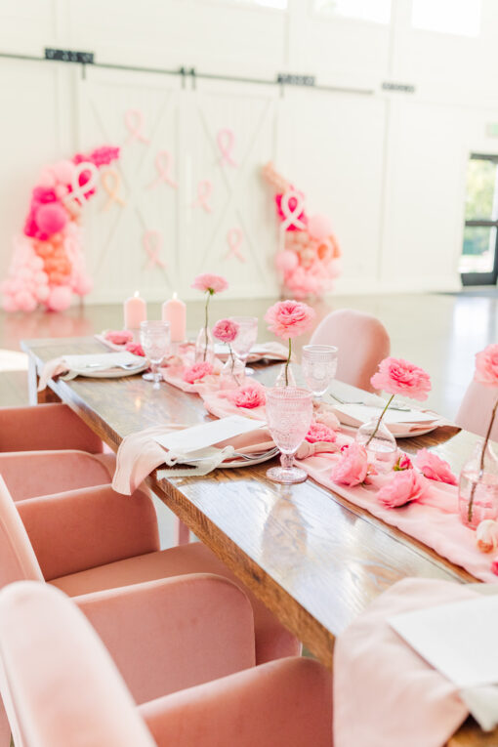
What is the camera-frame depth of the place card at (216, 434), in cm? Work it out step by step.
Opposite edges: (162, 447), (260, 421)
Physical size across the view ≈ 22.1 cm
Size in pixels = √((260 - 162)² + (447 - 421)²) = 101 px
Focal length ≈ 690 px
Depth = focal length × physical size / size in pixels = 690 × 22.1 / 101 = 151.0 cm
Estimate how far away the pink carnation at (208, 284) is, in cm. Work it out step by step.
Opposite edges: (195, 278), (226, 289)
Physical size across the view ≈ 10.2 cm
Size in pixels = √((226 - 195)² + (289 - 278)²) = 33 px
Depth = focal length × physical size / size in pixels = 690 × 10.2 / 33 = 213.3 cm
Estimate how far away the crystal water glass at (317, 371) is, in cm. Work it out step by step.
Opposite edges: (319, 344), (319, 398)
Physical size across the view ≈ 13.2 cm
Size in pixels = 398 - 344 = 54 px
Depth = focal length × physical size / size in pixels = 690 × 13.2 / 54 = 168.7 cm
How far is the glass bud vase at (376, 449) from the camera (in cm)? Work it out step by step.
Opposite edges: (362, 424), (391, 471)
Physical size across the view ≈ 10.6 cm
Size in pixels = √((391 - 362)² + (471 - 424)²) = 55 px
Depth = focal length × physical size / size in pixels = 690 × 10.6 / 55 = 133.0 cm
